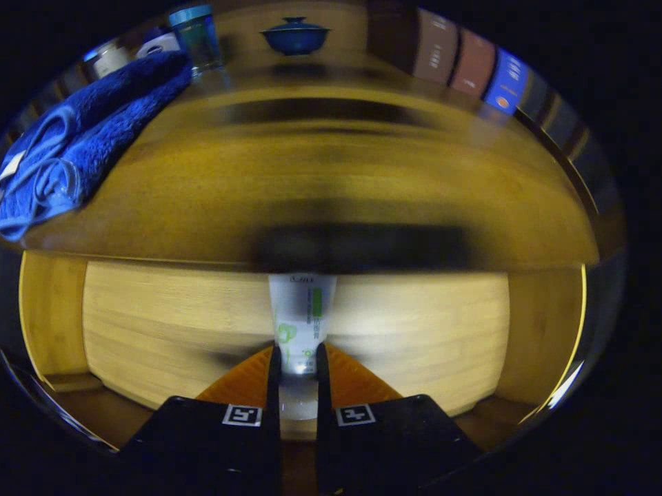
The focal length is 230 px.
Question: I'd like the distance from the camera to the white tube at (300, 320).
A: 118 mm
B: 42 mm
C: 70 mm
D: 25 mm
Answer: A

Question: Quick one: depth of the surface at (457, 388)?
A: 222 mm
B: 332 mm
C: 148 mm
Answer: C

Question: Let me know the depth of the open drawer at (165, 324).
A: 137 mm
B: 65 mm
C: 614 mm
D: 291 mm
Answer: A

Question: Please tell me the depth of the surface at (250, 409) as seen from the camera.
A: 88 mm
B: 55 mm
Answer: B

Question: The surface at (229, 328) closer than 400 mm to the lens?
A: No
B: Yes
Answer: B

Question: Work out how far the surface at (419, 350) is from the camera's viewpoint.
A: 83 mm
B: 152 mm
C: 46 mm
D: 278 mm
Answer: B

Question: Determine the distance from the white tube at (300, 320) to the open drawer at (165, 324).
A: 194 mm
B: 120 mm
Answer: B

